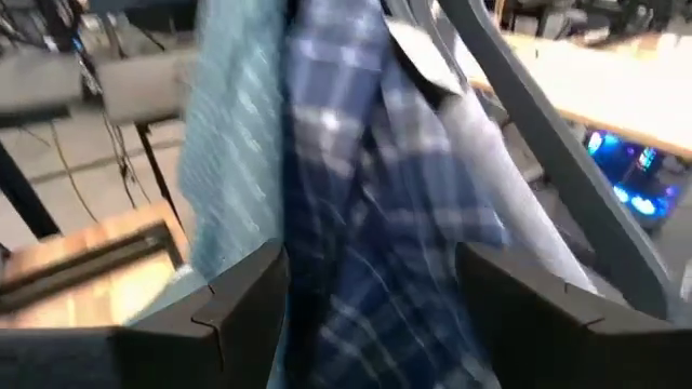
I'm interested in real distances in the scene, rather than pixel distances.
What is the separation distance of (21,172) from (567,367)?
1779 millimetres

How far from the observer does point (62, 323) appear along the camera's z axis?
59.1cm

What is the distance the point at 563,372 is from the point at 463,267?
0.04 metres

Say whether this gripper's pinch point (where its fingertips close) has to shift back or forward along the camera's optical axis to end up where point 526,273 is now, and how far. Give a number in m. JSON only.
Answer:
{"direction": "back", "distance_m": 0.030}

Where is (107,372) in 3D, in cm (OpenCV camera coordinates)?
(-2.4, 1.8, 3.6)

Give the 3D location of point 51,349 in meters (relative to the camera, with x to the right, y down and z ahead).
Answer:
(-0.029, 0.016, 0.035)

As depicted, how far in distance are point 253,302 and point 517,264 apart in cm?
6.2

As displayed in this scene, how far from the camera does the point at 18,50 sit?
1.10m

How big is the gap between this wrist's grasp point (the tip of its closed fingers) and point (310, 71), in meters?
0.07

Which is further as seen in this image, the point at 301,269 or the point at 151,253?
the point at 151,253

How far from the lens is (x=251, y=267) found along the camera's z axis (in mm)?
81

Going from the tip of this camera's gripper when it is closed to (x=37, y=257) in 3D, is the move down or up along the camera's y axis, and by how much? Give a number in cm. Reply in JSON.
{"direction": "down", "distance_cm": 11.0}

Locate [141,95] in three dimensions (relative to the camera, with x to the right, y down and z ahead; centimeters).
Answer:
(-46.2, -23.0, 79.9)

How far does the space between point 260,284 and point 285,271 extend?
1.9cm

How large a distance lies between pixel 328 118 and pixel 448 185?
0.04 metres

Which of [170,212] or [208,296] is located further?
[170,212]

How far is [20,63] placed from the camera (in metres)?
1.01

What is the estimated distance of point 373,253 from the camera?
0.405ft

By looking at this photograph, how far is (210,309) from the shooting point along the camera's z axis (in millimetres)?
62

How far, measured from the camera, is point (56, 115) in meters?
0.84

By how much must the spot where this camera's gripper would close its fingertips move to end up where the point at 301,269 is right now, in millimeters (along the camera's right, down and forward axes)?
(-26, 9, 22)

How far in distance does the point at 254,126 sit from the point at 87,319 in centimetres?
67.1

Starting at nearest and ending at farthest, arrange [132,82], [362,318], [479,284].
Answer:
[479,284] → [362,318] → [132,82]

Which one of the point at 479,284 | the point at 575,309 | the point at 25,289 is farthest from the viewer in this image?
the point at 25,289

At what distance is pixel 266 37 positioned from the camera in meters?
0.12

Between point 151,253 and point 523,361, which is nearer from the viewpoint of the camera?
point 523,361

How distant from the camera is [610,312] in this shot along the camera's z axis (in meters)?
0.06
